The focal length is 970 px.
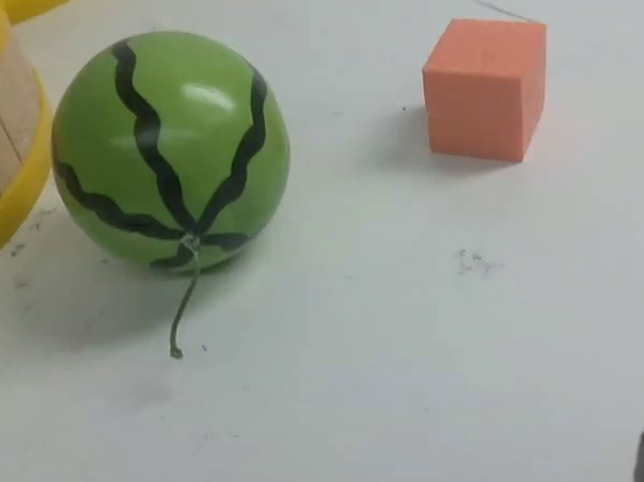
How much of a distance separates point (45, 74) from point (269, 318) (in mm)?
198

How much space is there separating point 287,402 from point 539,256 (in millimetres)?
89

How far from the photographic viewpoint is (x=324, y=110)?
0.374 metres

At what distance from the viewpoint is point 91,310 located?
0.319 metres

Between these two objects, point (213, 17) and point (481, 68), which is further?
point (213, 17)

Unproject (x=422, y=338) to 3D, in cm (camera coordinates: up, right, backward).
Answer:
(-2.8, 2.9, -28.1)

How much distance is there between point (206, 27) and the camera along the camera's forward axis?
43.9 cm

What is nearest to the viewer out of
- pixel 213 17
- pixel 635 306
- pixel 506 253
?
pixel 635 306

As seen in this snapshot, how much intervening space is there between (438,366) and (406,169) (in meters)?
0.089

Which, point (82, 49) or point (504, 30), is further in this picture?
point (82, 49)

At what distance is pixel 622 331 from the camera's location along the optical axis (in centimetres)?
26.8

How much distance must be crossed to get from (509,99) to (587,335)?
0.084 meters

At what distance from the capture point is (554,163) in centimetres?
32.4

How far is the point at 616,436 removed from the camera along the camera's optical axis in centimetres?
24.4

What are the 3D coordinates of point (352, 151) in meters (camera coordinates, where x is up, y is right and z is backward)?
(0.032, 0.011, -0.351)

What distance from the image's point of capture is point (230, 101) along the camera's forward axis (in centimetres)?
28.4

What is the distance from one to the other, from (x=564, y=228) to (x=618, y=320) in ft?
0.134

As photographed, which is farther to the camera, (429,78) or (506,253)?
(429,78)

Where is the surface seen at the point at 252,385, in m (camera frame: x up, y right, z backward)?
(-0.042, -0.020, -0.281)

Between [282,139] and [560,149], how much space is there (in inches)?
3.78

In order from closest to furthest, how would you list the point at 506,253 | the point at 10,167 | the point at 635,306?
1. the point at 635,306
2. the point at 506,253
3. the point at 10,167

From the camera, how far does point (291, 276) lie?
31.0 centimetres

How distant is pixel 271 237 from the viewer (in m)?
0.326
